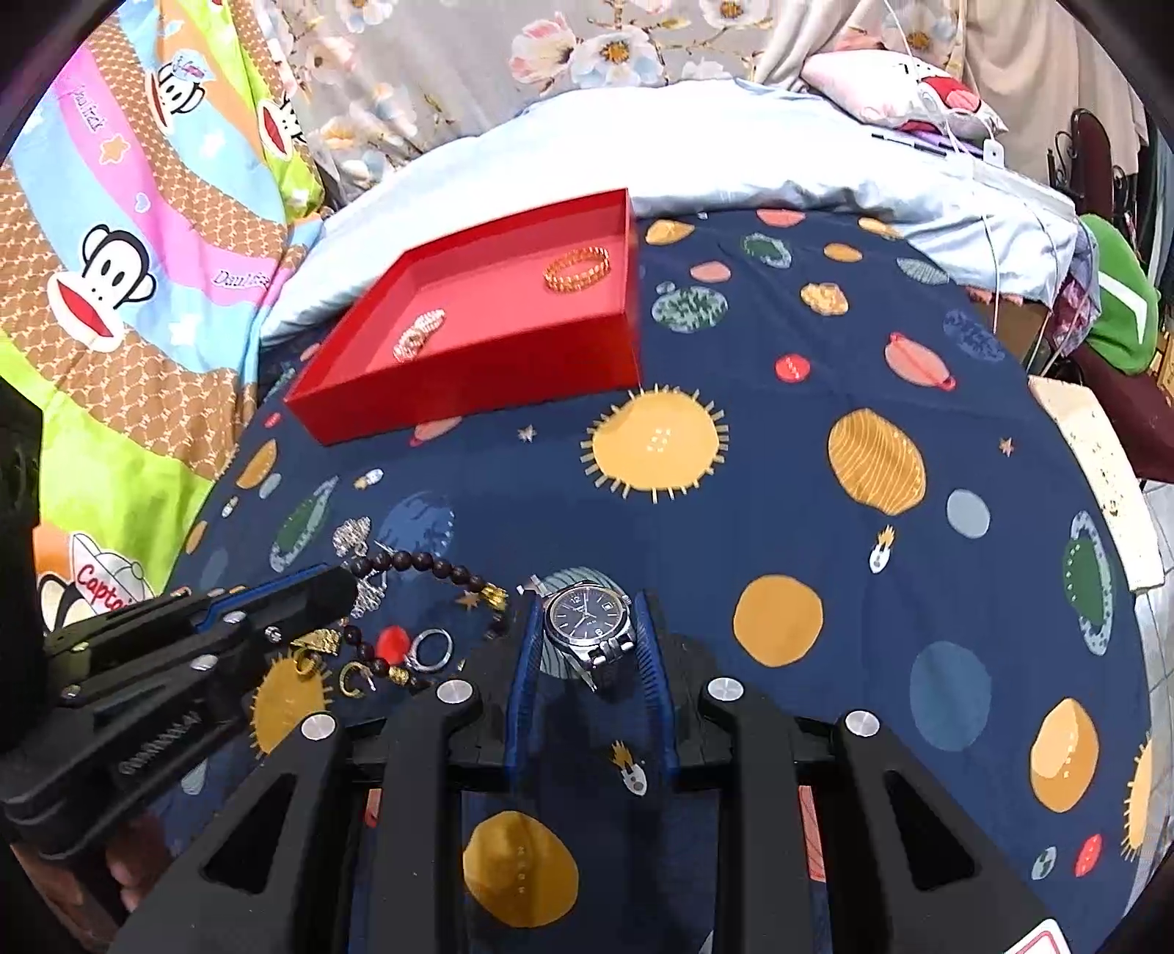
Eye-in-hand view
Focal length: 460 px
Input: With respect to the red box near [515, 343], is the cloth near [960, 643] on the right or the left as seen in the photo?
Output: right
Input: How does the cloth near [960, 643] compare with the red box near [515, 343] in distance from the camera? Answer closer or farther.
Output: closer
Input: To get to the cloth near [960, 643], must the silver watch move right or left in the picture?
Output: right
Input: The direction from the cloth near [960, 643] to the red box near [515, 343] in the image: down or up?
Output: up
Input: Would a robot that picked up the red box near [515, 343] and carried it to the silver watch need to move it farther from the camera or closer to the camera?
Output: closer
